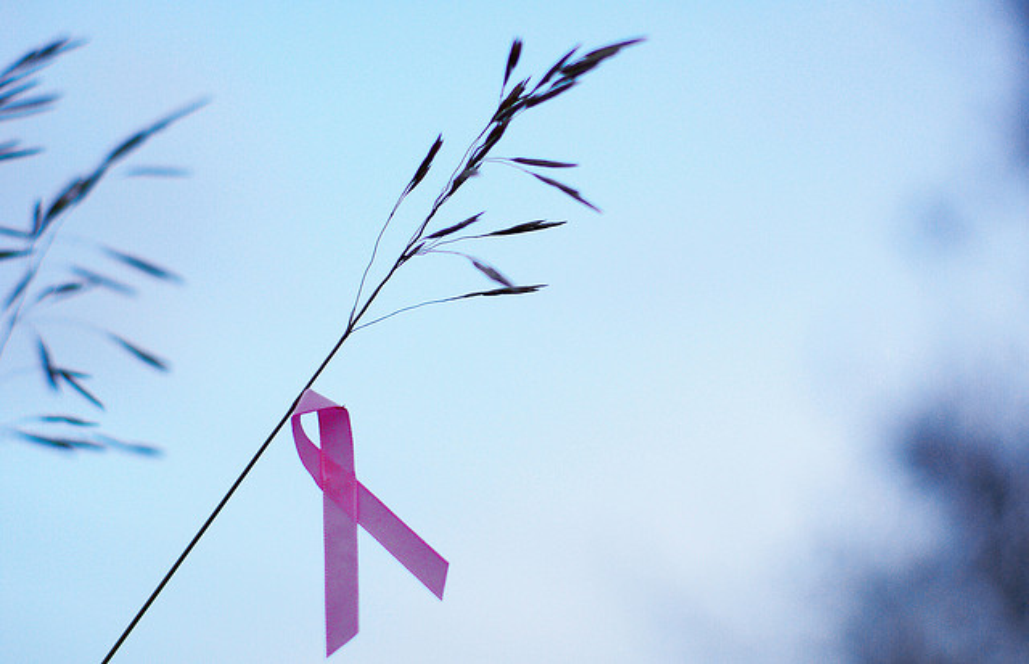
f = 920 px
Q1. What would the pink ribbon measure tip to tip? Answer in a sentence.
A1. The actual length of the pink ribbon is close to 0.078 metres.

